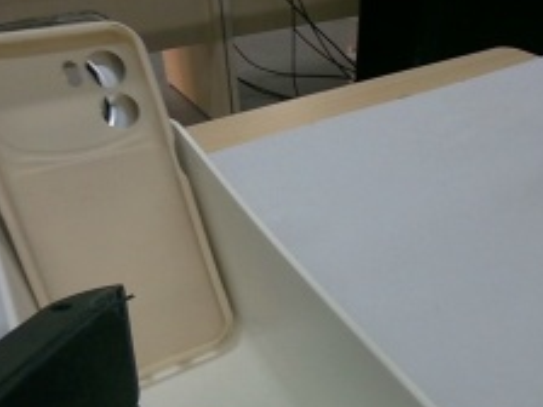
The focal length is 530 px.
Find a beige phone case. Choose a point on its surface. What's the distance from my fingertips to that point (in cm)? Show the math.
Where the fingertips would meet: pixel (393, 299), depth ≈ 11.4 cm
Beige phone case: pixel (54, 83), depth ≈ 24.6 cm
Ahead = object depth - fingertip depth = 24.6 - 11.4 = 13.2 cm
Right of the fingertips ≈ -14.8 cm
Down from the fingertips ≈ -9.3 cm
Straight-line distance = sqrt(ahead^2 + right^2 + down^2) = sqrt(13.2^2 + (-14.8)^2 + (-9.3)^2) = 21.9 cm
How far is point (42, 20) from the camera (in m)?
0.244
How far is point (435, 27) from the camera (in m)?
1.459
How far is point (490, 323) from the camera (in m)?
0.305
